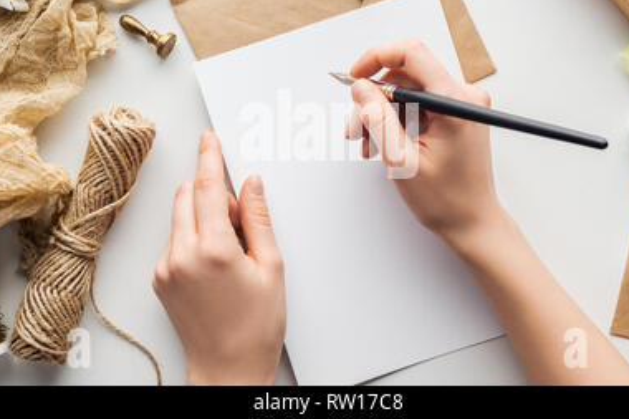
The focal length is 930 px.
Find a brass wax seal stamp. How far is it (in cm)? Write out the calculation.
Position in the image: (149, 35)
Endpoints: (120, 17), (172, 48)
Apparent size = sqrt((172 - 120)^2 + (48 - 17)^2) = 61 px
True size ≈ 4.3 cm
Distance = focal length * true size / apparent size = 930 * 4.3 / 61 = 65.6 cm
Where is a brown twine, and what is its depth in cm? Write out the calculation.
Position in the image: (83, 240)
Endpoints: (40, 360), (129, 111)
Apparent size = sqrt((129 - 40)^2 + (360 - 111)^2) = 264 px
True size ≈ 17.5 cm
Distance = focal length * true size / apparent size = 930 * 17.5 / 264 = 61.6 cm
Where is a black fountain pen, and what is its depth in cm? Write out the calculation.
Position in the image: (479, 113)
Endpoints: (330, 73), (608, 143)
Apparent size = sqrt((608 - 330)^2 + (143 - 73)^2) = 287 px
True size ≈ 17.3 cm
Distance = focal length * true size / apparent size = 930 * 17.3 / 287 = 56.1 cm
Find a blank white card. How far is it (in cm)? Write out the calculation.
Position in the image: (341, 199)
Endpoints: (292, 33), (391, 371)
Apparent size = sqrt((391 - 292)^2 + (371 - 33)^2) = 352 px
True size ≈ 24.5 cm
Distance = focal length * true size / apparent size = 930 * 24.5 / 352 = 64.7 cm
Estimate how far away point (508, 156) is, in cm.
65.7
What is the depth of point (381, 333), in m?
0.64
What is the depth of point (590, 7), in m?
0.66
